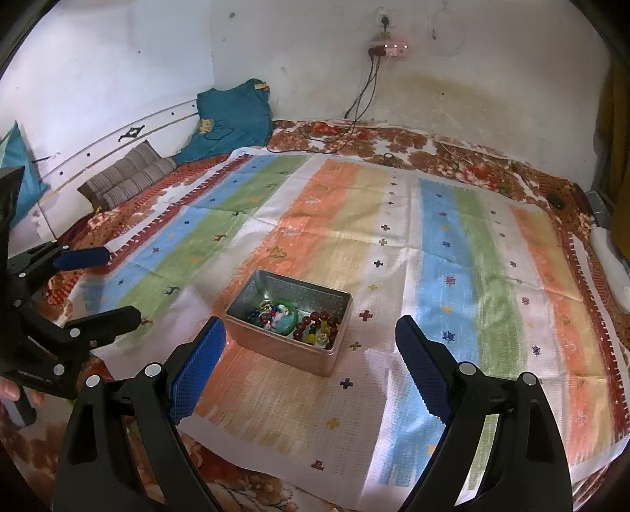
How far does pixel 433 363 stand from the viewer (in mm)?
78

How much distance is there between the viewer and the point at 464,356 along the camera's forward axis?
285 mm

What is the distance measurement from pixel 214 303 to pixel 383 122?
3.346 feet

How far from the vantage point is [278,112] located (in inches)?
43.24

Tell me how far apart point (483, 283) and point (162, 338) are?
567 mm

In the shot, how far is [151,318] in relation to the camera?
1.083 ft

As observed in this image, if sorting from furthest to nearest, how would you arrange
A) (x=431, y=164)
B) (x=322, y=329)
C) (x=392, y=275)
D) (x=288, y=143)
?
(x=288, y=143) > (x=431, y=164) > (x=392, y=275) > (x=322, y=329)

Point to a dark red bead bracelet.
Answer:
[315,321]

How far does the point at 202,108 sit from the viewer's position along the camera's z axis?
101.6 centimetres

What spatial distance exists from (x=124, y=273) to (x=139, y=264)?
43 mm

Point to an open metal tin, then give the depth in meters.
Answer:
(282, 351), 0.275 meters

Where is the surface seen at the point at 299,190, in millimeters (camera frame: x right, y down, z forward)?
(-39, -182, 638)

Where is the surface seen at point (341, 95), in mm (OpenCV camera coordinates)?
(125, -748, 935)

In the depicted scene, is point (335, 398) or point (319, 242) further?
point (319, 242)

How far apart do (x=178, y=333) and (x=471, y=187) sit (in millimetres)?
907

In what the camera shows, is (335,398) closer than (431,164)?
Yes

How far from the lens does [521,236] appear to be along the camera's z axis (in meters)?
0.496

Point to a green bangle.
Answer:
(284, 305)

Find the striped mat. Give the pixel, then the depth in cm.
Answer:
[433, 236], 48.5 cm

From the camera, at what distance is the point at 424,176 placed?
72.9 centimetres

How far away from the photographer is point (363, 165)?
0.766 metres
